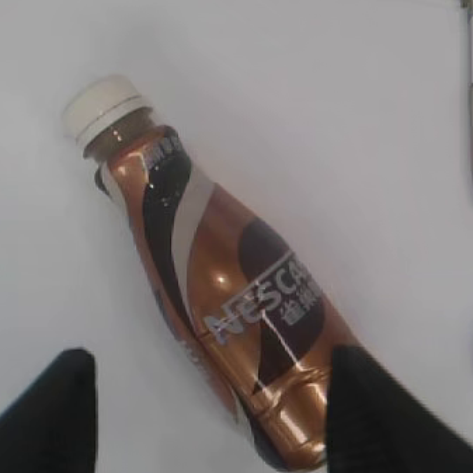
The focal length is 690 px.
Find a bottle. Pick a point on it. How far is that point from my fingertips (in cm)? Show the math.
Where the fingertips would meet: at (211, 397), depth ~ 12.0 cm
Bottle: at (251, 319), depth ~ 24.5 cm
Forward = object depth - fingertip depth = 24.5 - 12.0 = 12.5 cm
Right of the fingertips ~ 1.7 cm
Down from the fingertips ~ 0.5 cm
Straight-line distance = sqrt(forward**2 + right**2 + down**2) = sqrt(12.5**2 + 1.7**2 + 0.5**2) = 12.6 cm
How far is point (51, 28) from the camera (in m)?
0.299
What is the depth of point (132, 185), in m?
0.258
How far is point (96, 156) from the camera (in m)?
0.266
